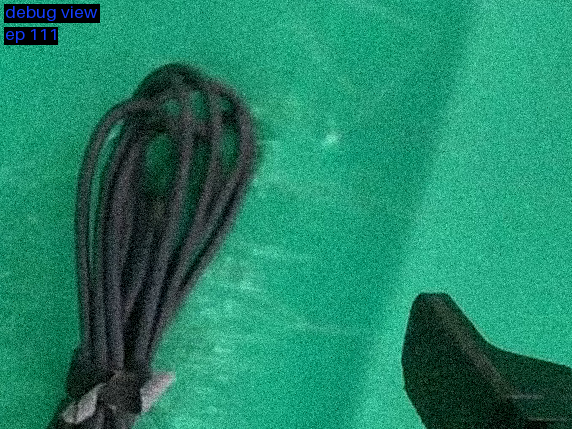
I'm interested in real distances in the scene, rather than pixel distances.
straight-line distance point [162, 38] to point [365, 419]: 0.133 m.
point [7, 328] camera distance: 0.218 m.
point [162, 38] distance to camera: 0.221 m.
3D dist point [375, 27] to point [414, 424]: 0.122 m.
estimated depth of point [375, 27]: 0.231 m.
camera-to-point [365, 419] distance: 0.237 m.
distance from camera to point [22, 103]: 0.215 m.
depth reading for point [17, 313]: 0.218 m.
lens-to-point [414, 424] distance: 0.239 m.
